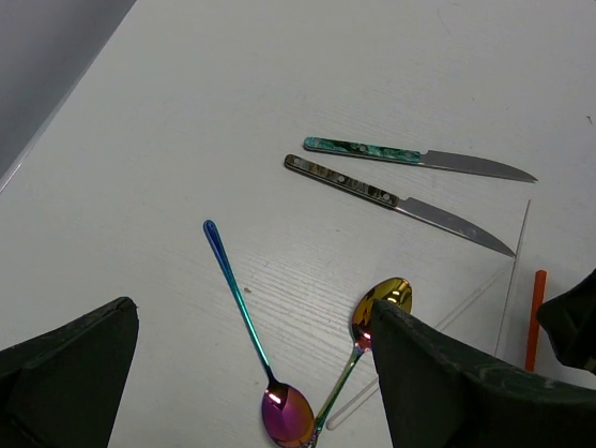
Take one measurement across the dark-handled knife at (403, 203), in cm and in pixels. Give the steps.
Real span ≈ 22.4 cm
Opposite edges: (286, 158), (505, 244)
Span in pixels = sqrt((505 - 286)^2 + (244 - 158)^2) = 235 px
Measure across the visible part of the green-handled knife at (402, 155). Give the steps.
Real span ≈ 22.5 cm
Opposite edges: (305, 141), (526, 173)
Span in pixels = sqrt((526 - 305)^2 + (173 - 141)^2) = 223 px
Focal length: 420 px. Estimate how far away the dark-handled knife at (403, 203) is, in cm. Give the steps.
Distance from the camera = focal length * real span / span in pixels = 420 * 22.4 / 235 = 40.0 cm
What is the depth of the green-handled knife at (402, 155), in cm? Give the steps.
Distance from the camera = focal length * real span / span in pixels = 420 * 22.5 / 223 = 42.4 cm
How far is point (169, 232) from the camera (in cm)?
38.8
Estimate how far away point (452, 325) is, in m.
0.372
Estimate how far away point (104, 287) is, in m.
0.371
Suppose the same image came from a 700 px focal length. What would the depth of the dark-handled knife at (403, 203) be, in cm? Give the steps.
Distance from the camera = focal length * real span / span in pixels = 700 * 22.4 / 235 = 66.7 cm
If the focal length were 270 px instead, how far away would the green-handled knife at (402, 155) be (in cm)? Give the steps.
Distance from the camera = focal length * real span / span in pixels = 270 * 22.5 / 223 = 27.2 cm
